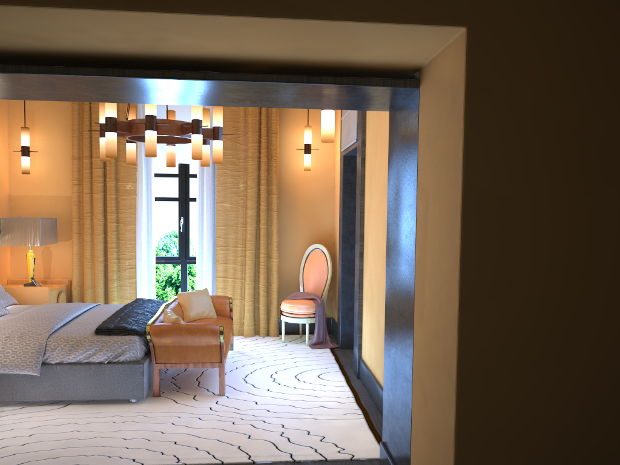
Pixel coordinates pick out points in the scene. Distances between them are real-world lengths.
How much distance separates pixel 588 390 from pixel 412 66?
1540 mm

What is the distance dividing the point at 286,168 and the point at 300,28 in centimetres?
472

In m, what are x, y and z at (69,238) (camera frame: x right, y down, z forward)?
(-2.89, -0.06, 6.46)

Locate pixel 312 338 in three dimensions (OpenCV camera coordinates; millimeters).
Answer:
(33, 1144, 6505)

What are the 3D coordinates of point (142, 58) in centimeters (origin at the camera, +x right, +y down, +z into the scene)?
(-74, -82, 236)

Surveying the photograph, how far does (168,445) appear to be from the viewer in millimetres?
3477

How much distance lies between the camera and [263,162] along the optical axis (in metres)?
6.41

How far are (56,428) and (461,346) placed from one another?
303 centimetres

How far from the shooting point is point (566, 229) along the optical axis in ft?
6.56

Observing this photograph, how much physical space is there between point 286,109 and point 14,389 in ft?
13.9

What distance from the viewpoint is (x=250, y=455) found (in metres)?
3.35

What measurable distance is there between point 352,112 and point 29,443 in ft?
12.6

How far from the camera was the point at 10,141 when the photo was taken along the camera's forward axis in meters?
6.34

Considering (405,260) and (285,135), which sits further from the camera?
(285,135)

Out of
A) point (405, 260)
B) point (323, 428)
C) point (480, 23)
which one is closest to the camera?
point (480, 23)

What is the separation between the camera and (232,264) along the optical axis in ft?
21.4

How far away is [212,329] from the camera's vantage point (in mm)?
4352

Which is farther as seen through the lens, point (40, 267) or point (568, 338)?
point (40, 267)

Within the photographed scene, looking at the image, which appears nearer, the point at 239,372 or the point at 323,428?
the point at 323,428

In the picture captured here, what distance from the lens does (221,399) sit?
4.34m

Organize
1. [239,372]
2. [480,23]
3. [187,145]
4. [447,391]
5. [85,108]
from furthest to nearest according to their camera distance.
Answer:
1. [187,145]
2. [85,108]
3. [239,372]
4. [447,391]
5. [480,23]

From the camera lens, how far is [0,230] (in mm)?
5606

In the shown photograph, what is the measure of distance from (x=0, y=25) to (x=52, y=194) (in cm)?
487
